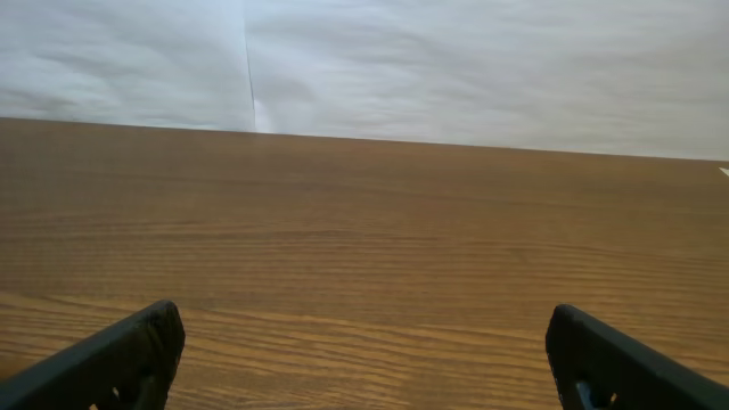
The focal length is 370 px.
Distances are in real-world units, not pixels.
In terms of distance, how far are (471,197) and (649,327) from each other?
0.231 metres

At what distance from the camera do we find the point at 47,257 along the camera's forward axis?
364 millimetres

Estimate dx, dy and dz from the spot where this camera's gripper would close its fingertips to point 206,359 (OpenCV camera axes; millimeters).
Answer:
(-117, 82, 178)

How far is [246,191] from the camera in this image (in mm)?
480

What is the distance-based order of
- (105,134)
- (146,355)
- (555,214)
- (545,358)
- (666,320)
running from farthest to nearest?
1. (105,134)
2. (555,214)
3. (666,320)
4. (545,358)
5. (146,355)

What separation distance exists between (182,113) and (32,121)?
0.272 meters

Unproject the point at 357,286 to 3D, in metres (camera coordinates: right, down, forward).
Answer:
(-0.005, 0.072, 0.347)

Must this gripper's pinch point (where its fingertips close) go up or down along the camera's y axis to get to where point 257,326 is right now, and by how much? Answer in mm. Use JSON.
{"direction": "down", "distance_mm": 66}

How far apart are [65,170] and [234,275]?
1.133 ft

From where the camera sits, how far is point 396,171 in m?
0.540

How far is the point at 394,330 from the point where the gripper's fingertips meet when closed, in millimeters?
220

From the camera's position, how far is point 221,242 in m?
0.393

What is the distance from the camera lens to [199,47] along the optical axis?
57.1cm

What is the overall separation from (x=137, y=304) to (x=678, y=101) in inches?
29.63

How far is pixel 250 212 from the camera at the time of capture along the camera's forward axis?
17.38 inches

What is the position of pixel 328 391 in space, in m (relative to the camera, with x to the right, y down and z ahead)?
(-0.024, 0.128, 0.260)

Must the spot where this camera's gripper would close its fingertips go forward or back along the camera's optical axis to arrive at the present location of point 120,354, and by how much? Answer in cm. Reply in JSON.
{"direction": "back", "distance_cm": 2.5}

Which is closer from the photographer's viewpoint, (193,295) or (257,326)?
(257,326)

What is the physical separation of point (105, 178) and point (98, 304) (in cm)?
24.5

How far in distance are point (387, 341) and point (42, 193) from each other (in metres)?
0.466

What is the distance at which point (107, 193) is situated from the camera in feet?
1.528

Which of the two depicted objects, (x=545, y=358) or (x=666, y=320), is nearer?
(x=545, y=358)

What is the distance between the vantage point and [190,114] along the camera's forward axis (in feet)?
2.075

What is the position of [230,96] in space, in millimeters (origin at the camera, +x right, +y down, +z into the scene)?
(-216, -185, 609)

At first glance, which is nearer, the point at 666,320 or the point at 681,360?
the point at 681,360

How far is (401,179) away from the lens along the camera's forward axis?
52.1 cm

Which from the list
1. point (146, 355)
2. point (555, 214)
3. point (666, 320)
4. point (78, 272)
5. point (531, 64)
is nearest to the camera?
point (146, 355)
